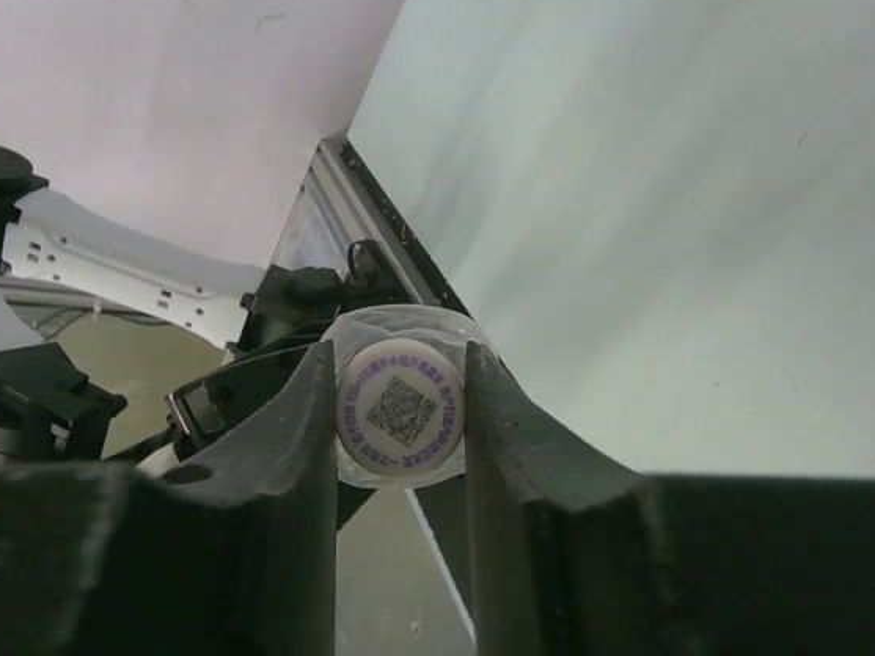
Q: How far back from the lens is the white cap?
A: about 12.1 centimeters
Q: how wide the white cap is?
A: about 2.0 centimeters
